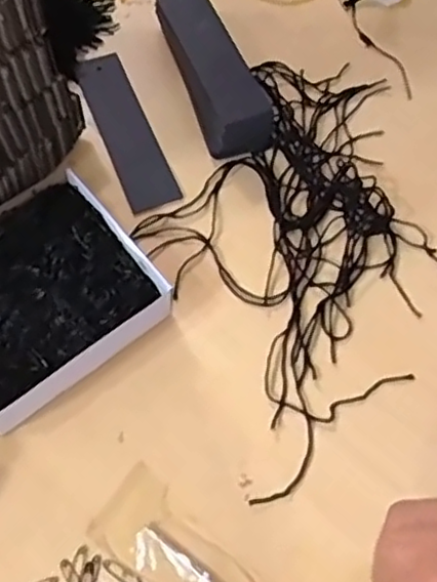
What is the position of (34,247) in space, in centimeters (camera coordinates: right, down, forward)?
(-9.6, -2.3, 35.4)

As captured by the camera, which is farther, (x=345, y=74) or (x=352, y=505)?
(x=345, y=74)

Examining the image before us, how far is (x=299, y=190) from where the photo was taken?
40.1 centimetres

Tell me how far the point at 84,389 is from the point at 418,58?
30.8 centimetres

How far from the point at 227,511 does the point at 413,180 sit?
0.707 feet

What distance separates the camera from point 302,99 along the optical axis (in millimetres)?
434

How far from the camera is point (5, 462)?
1.078 feet

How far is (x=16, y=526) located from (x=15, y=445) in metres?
0.04

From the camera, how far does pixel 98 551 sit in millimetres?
314

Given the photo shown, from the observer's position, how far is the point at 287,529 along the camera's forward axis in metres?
0.32

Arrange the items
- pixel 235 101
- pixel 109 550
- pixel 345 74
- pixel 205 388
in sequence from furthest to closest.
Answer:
1. pixel 345 74
2. pixel 235 101
3. pixel 205 388
4. pixel 109 550

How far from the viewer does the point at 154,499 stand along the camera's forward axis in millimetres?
325

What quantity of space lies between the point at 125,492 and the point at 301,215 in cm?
17.5

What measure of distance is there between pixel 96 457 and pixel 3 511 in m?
0.05

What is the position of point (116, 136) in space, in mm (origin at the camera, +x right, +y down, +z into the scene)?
(-64, -96, 415)

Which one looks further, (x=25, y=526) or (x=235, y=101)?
(x=235, y=101)

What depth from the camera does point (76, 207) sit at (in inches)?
14.31

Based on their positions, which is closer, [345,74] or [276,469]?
[276,469]

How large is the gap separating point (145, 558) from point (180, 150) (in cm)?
22.4

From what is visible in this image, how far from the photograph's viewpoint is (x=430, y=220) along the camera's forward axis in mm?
395

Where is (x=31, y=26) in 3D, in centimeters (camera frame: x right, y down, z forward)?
(-8.8, -12.4, 30.4)

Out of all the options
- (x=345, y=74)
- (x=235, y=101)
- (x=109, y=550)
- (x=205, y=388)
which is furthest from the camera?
(x=345, y=74)

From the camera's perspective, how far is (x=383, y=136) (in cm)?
42.7
